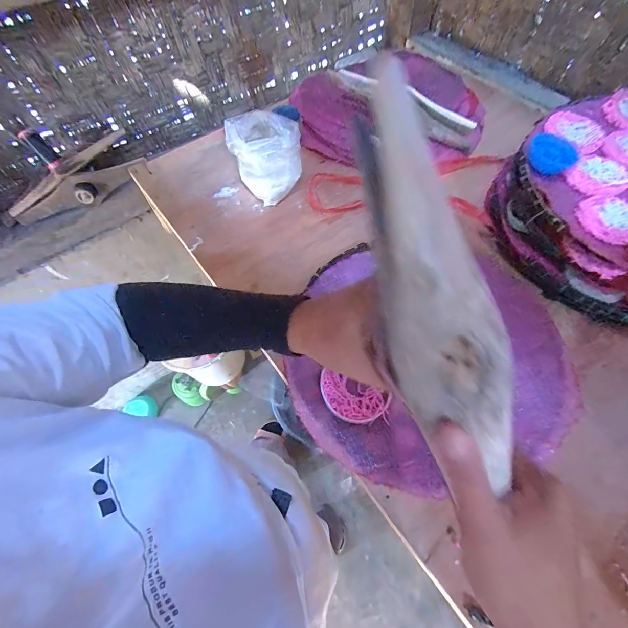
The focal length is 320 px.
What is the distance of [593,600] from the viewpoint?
12.27 inches

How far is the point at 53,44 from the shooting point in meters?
0.642

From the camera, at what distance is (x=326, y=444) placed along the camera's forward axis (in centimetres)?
37.6

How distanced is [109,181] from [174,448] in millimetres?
701

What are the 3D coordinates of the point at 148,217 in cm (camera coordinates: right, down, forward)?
(-41.7, -24.3, 81.5)

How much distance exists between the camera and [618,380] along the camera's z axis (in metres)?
0.410

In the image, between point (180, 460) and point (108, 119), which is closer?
point (180, 460)

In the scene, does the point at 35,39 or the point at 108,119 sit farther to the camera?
the point at 108,119

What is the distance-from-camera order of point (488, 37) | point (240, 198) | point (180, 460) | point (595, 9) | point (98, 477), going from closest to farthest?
point (98, 477), point (180, 460), point (240, 198), point (595, 9), point (488, 37)

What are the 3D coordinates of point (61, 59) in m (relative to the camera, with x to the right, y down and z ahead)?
(-0.494, -0.499, 0.635)

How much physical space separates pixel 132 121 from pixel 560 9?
38.76 inches

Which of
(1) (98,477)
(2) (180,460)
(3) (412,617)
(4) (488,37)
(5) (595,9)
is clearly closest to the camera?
(1) (98,477)

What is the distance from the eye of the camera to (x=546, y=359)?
15.74 inches

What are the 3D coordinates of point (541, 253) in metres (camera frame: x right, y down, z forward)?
(0.303, -0.081, 0.431)

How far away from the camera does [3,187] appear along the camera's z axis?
2.429 ft

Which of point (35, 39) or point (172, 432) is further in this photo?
point (35, 39)

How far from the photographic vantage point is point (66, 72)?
2.178 feet

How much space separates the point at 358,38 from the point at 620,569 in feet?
3.989

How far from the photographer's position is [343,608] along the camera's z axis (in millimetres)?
985

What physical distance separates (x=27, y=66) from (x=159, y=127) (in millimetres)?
250

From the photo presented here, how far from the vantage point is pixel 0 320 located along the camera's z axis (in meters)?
0.240

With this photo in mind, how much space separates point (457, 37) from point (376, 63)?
0.743 ft

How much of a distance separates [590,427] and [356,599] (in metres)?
0.980
